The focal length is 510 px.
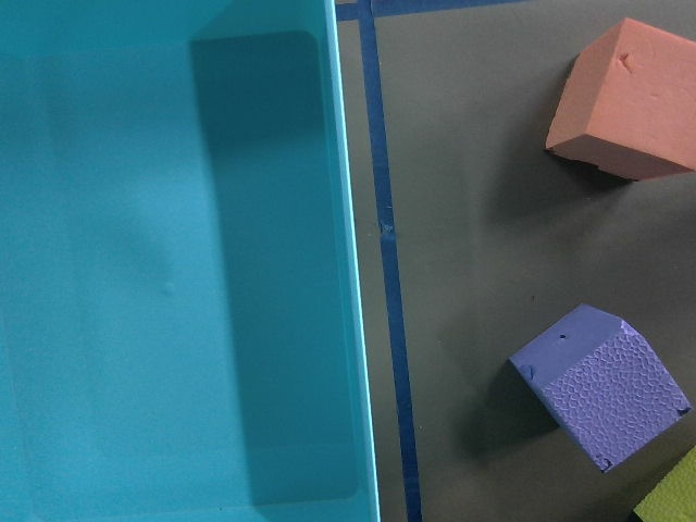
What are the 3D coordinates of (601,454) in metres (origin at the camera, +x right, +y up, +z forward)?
(0.139, -0.104, 0.277)

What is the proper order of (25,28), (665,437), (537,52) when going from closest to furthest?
(25,28) → (537,52) → (665,437)

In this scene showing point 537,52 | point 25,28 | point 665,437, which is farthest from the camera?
point 665,437

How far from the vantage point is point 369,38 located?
0.308 meters

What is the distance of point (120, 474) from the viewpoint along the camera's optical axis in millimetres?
336

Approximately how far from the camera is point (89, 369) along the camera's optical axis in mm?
328

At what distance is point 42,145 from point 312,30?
181mm

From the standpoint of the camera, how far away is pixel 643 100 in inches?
10.09

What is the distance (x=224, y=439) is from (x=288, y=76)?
0.236 meters

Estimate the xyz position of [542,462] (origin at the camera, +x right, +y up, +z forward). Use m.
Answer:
(0.128, -0.132, 0.336)

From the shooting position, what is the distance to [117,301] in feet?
1.063

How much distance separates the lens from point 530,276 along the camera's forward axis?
32.3 cm

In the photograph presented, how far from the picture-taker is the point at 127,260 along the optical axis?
0.321 m

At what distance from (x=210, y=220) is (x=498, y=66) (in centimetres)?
20.2

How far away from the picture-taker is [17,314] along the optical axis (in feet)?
1.065

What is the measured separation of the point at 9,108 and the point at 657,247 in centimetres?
41.5

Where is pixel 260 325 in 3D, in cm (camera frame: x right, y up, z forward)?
(-5.7, -4.0, 32.6)

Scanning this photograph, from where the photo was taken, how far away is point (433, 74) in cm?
31.0

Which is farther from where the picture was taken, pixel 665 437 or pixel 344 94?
pixel 665 437

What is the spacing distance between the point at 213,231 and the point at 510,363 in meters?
0.209

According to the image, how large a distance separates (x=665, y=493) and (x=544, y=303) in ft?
0.487

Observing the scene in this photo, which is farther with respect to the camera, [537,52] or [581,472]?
[581,472]
